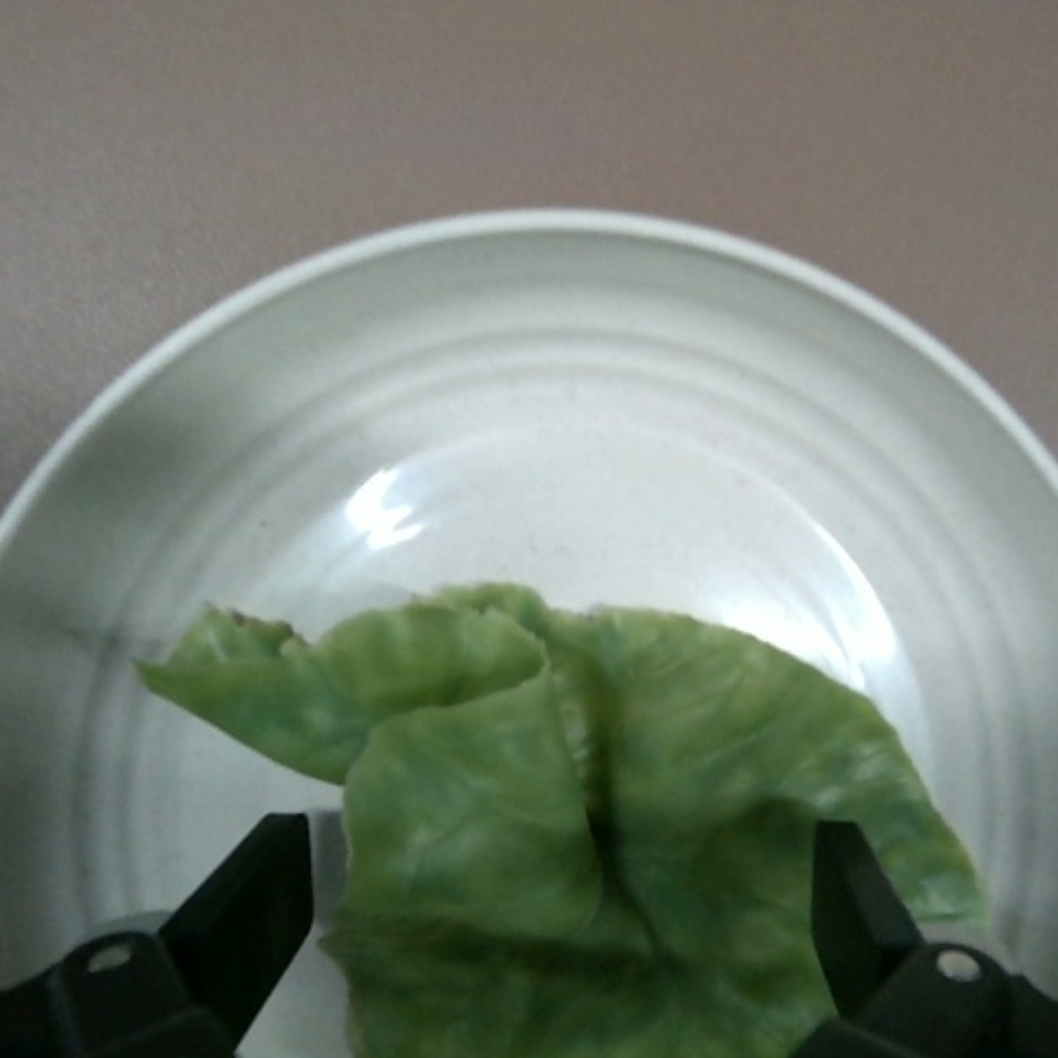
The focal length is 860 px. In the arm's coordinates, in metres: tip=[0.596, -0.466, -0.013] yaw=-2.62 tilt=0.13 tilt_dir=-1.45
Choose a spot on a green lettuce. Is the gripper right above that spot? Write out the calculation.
Green lettuce: pixel (611, 816)
Spot straight below the gripper: (563, 861)
Gap right in the picture ≈ 0.009 m
Gap up in the picture ≈ 0.017 m
Picture right, in the arm's axes = (cos(yaw), sin(yaw)) = (cos(-2.62), sin(-2.62)) = (-0.867, -0.498)
Picture up, in the arm's axes = (-sin(yaw), cos(yaw)) = (0.498, -0.867)
Move = gap right × picture right + gap up × picture up = 0.009 × (-0.867, -0.498) + 0.017 × (0.498, -0.867) = (0.001, -0.019) m
Target = tip + move = (0.596, -0.466) + (0.001, -0.019) = (0.597, -0.485) m
Distance to move = √(0.001² + (-0.019)²) = 0.019 m
Lined up (within 0.02 m)? 0.019 < 0.02, so yes
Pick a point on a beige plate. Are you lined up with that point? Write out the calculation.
Beige plate: pixel (565, 373)
Spot straight below the gripper: (563, 861)
Gap right in the picture ≈ 0.002 m
Gap up in the picture ≈ 0.090 m
Picture right, in the arm's axes = (cos(yaw), sin(yaw)) = (cos(-2.62), sin(-2.62)) = (-0.867, -0.498)
Picture up, in the arm's axes = (-sin(yaw), cos(yaw)) = (0.498, -0.867)
Move = gap right × picture right + gap up × picture up = 0.002 × (-0.867, -0.498) + 0.090 × (0.498, -0.867) = (0.043, -0.079) m
Target = tip + move = (0.596, -0.466) + (0.043, -0.079) = (0.639, -0.545) m
Distance to move = √(0.043² + (-0.079)²) = 0.090 m
Lined up (within 0.02 m)? 0.090 ≥ 0.02, so no
